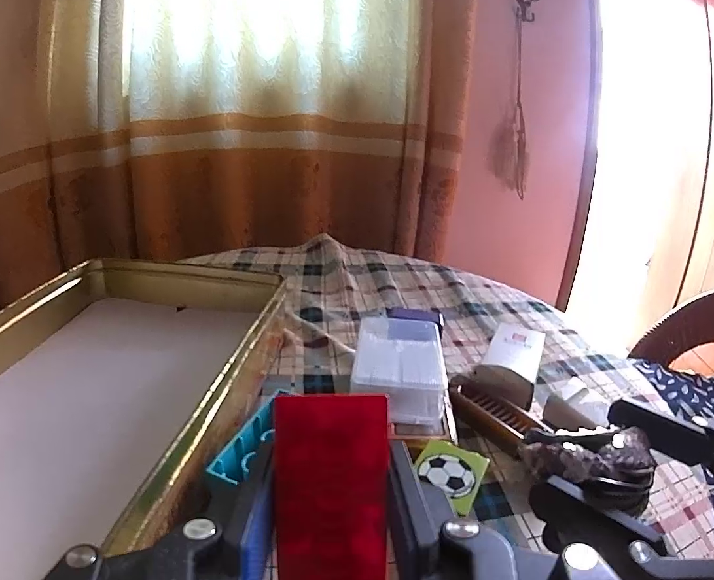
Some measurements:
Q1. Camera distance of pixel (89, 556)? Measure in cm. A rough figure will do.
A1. 5 centimetres

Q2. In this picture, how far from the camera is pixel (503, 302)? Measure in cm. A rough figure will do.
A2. 40 centimetres

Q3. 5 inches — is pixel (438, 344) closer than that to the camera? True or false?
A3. false

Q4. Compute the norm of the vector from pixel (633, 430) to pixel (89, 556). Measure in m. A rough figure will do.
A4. 0.19 metres

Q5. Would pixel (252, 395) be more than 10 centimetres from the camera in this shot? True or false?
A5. true

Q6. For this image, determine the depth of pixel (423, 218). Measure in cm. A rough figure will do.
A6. 75 centimetres

